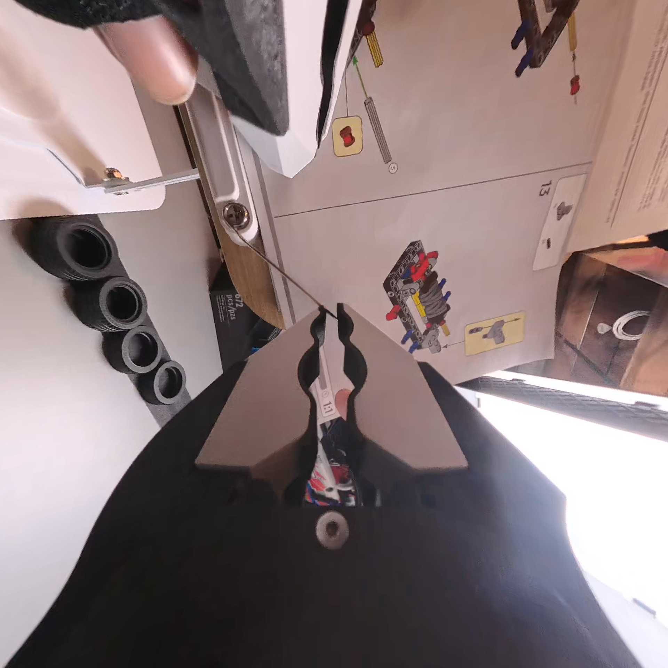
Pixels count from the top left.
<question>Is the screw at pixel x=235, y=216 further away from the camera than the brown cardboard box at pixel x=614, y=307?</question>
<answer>No.</answer>
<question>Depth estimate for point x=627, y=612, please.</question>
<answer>0.266 metres.</answer>
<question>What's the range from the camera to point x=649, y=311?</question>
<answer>2.495 metres.</answer>
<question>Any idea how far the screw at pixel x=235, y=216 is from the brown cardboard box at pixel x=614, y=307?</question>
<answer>3.976 metres.</answer>
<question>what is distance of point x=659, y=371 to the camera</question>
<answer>2.561 metres.</answer>
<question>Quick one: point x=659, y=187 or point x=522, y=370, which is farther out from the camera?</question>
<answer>Point x=522, y=370.</answer>
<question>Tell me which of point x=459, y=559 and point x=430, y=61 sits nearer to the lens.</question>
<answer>Point x=459, y=559.</answer>
